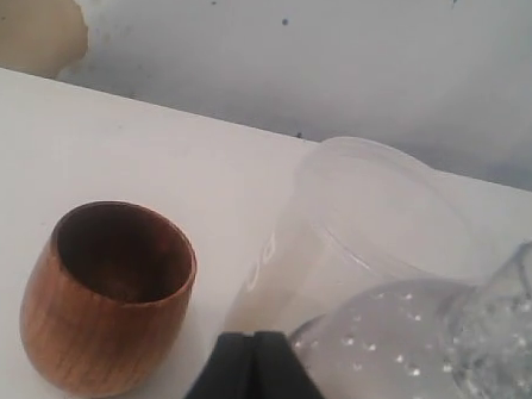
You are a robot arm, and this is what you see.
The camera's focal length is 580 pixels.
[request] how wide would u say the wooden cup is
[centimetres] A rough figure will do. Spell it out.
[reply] Seven centimetres
